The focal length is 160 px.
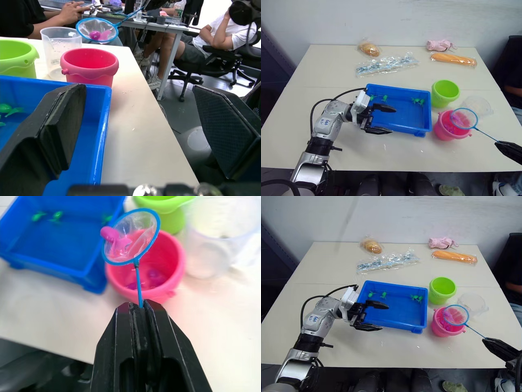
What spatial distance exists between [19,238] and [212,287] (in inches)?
17.92

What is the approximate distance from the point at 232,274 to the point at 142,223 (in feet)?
0.647

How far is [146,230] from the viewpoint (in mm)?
175

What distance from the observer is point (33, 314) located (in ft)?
1.108

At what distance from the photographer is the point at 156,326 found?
0.065 metres

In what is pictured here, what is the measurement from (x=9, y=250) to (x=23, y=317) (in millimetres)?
172

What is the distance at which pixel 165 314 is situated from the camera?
0.071m

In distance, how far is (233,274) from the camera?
10.93 inches

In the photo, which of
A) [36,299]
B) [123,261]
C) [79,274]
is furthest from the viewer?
[36,299]

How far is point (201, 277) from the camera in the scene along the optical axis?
28.0 cm

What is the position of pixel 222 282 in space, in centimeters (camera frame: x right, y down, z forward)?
(16.1, -1.7, 27.7)

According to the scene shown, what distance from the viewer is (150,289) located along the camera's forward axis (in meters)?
0.205

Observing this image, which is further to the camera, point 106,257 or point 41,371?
point 41,371

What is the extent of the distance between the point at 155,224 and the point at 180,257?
6.8cm

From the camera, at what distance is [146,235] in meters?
0.171

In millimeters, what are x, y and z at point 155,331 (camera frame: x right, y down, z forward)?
(10, 15, 64)

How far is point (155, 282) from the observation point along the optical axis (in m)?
0.271

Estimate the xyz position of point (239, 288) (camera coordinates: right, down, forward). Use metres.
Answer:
(0.186, -0.007, 0.269)

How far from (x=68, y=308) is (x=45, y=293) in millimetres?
75

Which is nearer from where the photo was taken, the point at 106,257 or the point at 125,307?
the point at 125,307

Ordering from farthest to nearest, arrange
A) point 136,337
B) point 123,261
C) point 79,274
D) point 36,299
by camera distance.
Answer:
point 36,299
point 79,274
point 123,261
point 136,337

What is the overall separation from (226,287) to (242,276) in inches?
1.32

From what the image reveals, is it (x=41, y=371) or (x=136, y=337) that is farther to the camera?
(x=41, y=371)
